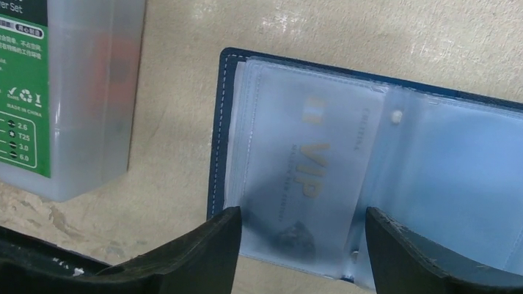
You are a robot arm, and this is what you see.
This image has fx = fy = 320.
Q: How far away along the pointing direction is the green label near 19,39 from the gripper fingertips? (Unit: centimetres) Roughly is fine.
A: Close to 3 centimetres.
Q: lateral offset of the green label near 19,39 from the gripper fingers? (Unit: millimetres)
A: For the green label near 19,39: 101 millimetres left.
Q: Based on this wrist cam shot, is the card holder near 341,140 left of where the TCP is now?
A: no
